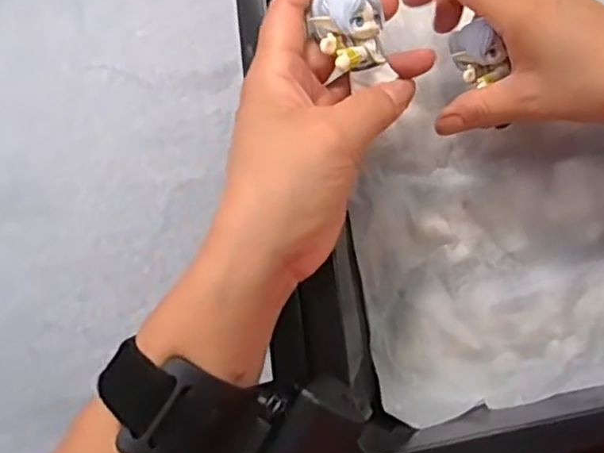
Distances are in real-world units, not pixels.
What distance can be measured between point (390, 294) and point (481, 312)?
5.4 centimetres

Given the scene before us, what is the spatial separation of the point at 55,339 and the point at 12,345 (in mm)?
26

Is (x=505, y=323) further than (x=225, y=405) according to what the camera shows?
Yes

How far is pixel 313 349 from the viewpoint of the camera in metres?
0.308

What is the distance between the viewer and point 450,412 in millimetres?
332

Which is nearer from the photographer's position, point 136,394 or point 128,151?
point 136,394

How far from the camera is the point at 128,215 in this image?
1.342ft

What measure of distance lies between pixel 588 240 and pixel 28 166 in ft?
1.115

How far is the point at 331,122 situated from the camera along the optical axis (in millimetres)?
246

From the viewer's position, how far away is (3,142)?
1.415 feet

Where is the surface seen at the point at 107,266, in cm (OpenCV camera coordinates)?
(-10.6, 2.0, 40.6)

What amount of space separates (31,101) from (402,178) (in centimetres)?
23.7

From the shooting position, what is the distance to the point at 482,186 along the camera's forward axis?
0.366 m

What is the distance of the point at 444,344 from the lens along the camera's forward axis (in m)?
0.352

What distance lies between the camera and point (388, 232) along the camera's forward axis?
36.3cm

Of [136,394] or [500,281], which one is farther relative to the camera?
[500,281]

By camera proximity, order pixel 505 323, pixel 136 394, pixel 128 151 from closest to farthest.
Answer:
pixel 136 394, pixel 505 323, pixel 128 151

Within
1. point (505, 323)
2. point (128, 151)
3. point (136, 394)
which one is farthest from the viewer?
point (128, 151)

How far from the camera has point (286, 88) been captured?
0.256 meters

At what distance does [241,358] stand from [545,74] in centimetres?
18.1

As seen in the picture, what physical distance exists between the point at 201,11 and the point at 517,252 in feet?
0.855

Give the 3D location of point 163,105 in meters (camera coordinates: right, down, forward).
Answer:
(-0.082, -0.078, 0.416)

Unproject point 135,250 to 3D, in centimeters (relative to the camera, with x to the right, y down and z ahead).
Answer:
(-9.2, 1.1, 40.5)
